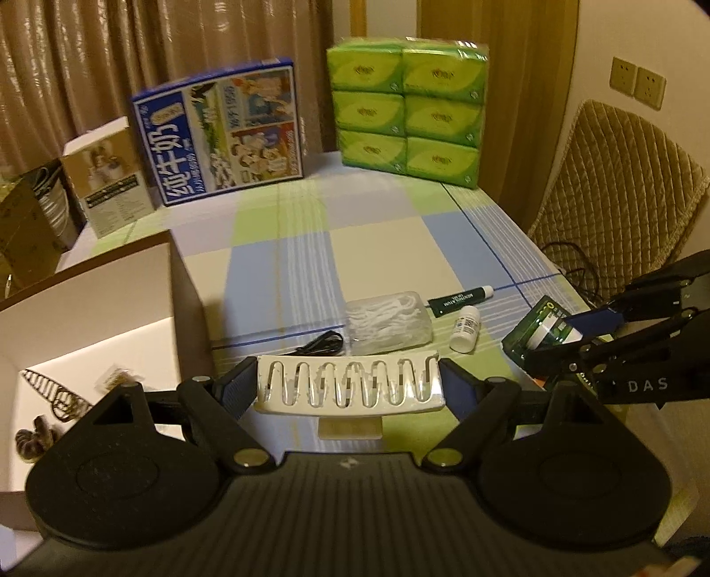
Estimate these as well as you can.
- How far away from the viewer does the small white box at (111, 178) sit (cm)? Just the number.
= 45.8
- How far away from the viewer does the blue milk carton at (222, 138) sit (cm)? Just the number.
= 50.7
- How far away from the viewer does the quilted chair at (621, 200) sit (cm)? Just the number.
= 58.8
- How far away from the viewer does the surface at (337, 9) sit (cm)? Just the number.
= 95.6
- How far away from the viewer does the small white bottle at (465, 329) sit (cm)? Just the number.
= 32.1
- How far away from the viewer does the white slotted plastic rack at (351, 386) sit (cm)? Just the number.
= 13.6
